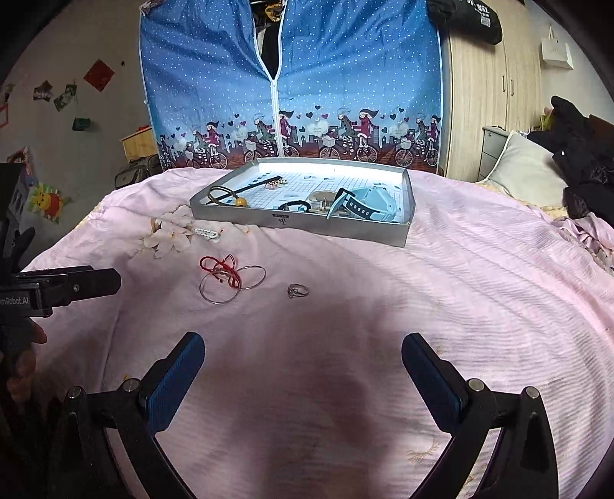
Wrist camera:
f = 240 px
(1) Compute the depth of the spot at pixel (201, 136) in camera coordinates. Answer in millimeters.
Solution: 992 millimeters.
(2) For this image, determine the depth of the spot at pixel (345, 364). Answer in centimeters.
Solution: 16.1 centimeters.
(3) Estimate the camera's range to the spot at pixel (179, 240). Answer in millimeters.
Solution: 320 millimeters.
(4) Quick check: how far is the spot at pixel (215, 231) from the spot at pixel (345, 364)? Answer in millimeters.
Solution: 273 millimeters.
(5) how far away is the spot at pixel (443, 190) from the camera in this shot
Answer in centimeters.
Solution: 41.9 centimeters.
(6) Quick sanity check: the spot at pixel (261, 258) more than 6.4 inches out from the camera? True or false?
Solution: True.
